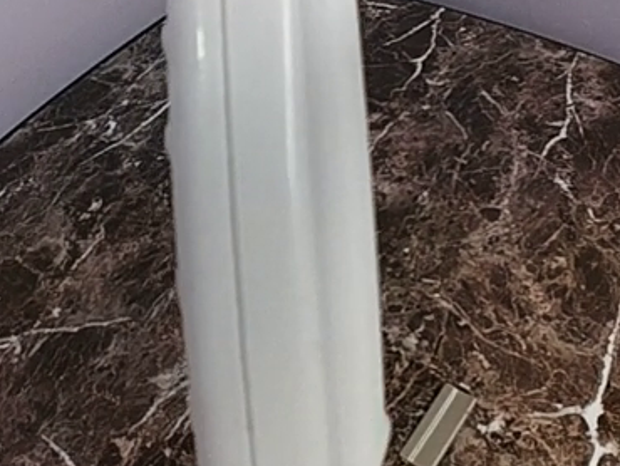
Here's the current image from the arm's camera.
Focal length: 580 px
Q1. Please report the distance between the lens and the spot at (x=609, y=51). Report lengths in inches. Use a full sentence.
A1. The spot at (x=609, y=51) sits 25.2 inches from the camera.

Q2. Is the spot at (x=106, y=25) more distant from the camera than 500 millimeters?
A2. yes

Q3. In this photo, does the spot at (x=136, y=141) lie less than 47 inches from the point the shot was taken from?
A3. yes

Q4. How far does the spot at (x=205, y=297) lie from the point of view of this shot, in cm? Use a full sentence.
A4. From the viewpoint of this photo, the spot at (x=205, y=297) is 5.3 centimeters away.

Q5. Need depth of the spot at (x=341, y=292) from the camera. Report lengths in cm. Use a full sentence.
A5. The spot at (x=341, y=292) appears at a camera distance of 5.7 centimeters.

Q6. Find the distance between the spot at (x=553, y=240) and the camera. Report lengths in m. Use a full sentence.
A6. The spot at (x=553, y=240) lies at roughly 0.423 meters from the camera.

